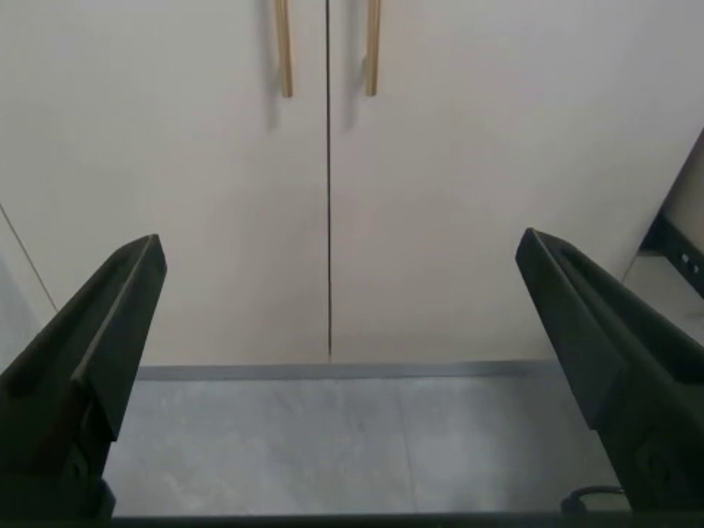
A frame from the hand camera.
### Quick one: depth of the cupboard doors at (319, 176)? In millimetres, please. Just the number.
542

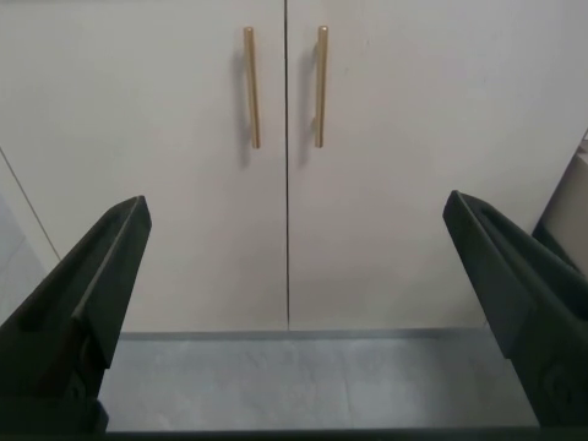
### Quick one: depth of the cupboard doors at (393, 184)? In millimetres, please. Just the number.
592

